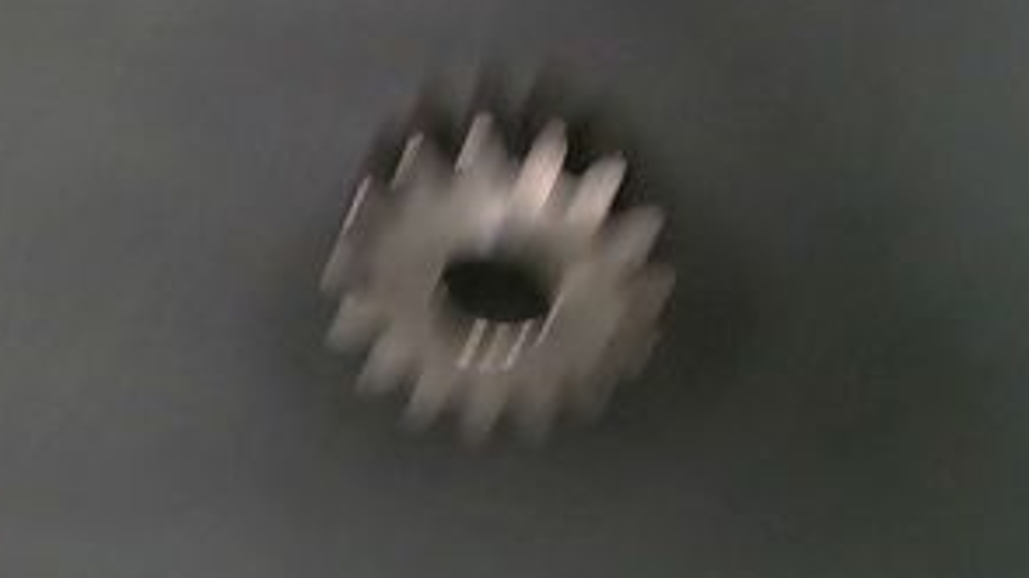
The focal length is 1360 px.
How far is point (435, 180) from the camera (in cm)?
15.9
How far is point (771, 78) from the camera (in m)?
0.17
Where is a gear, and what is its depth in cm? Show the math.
Location: (502, 292)
Edge pixels: (340, 235), (658, 319)
Size in the image = sqrt((658 - 340)**2 + (319 - 235)**2) = 329 px
Actual size ~ 4.0 cm
Depth = focal length * actual size / size in the image = 1360 * 4.0 / 329 = 16.5 cm
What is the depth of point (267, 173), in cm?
18.7
